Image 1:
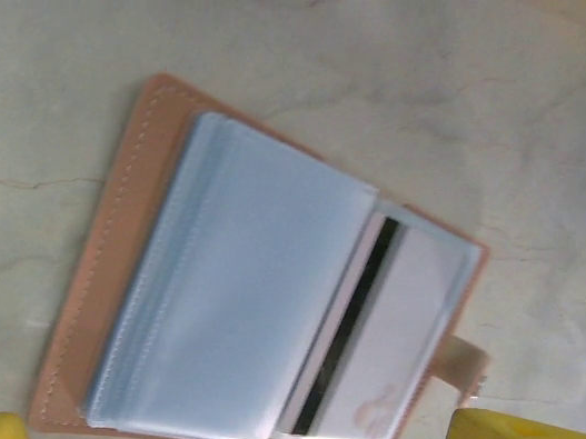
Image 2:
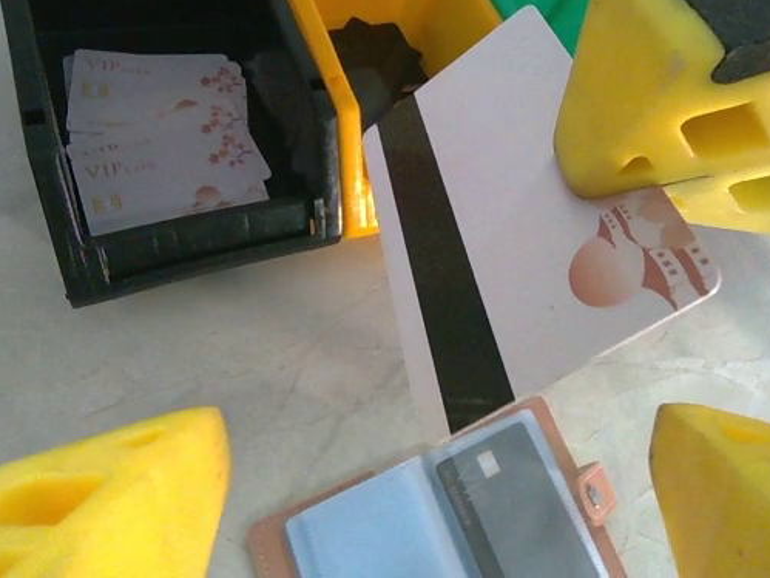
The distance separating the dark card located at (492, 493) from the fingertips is 22 cm.
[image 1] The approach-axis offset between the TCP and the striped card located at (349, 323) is 6 cm.
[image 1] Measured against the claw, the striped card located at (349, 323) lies right.
